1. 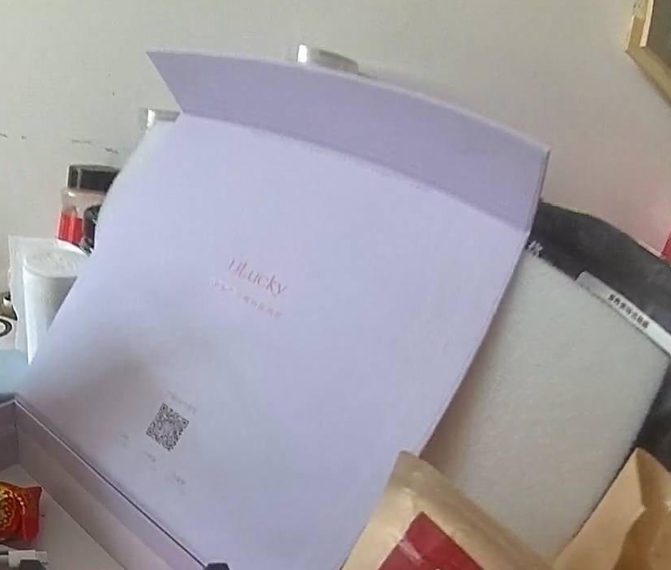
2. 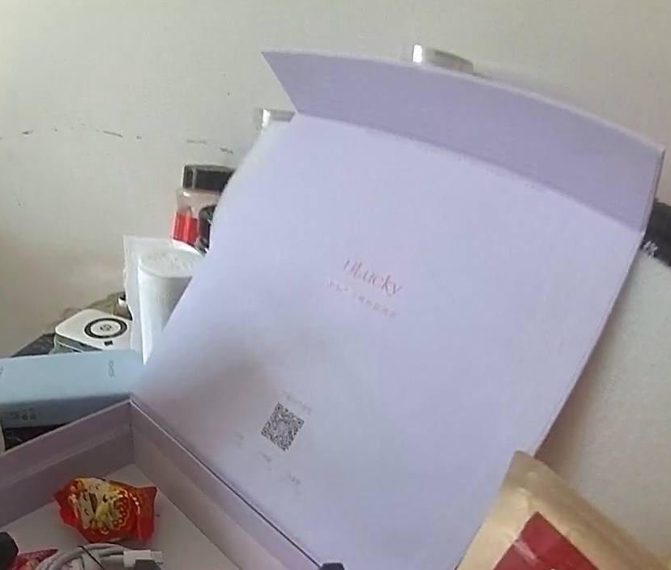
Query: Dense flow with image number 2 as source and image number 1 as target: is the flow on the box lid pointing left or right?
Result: left
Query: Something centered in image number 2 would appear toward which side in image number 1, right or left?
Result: left
